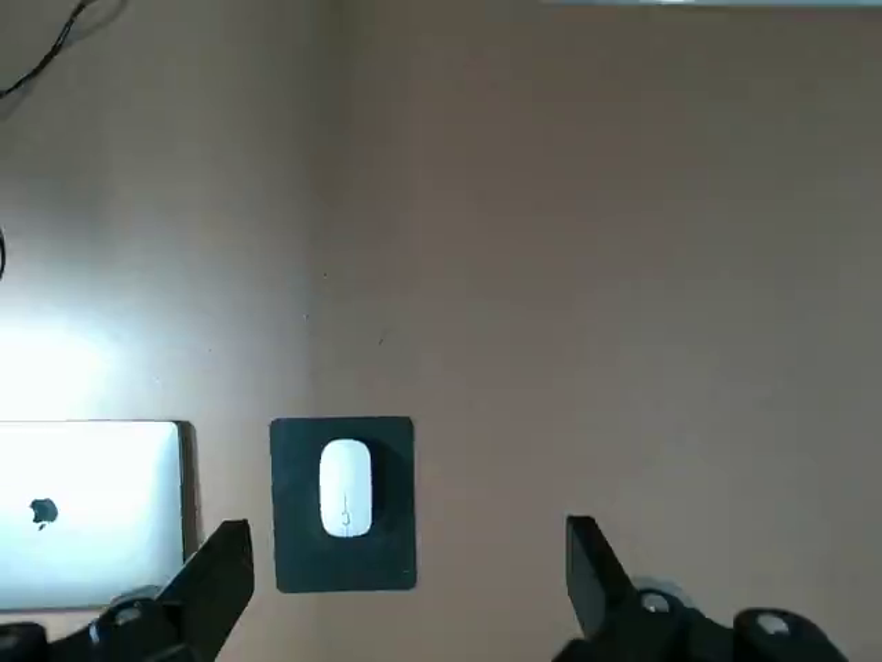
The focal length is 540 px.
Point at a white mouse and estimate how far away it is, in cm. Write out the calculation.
Pixel: (345, 468)
Edge pixels: (345, 439), (345, 537)
Size in pixels = 537 - 439 = 98 px
Physical size ≈ 11.0 cm
Distance from the camera = focal length · physical size / size in pixels = 540 · 11.0 / 98 = 60.6 cm
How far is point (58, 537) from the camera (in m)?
0.60
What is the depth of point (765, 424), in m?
0.61
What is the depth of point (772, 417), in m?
0.61
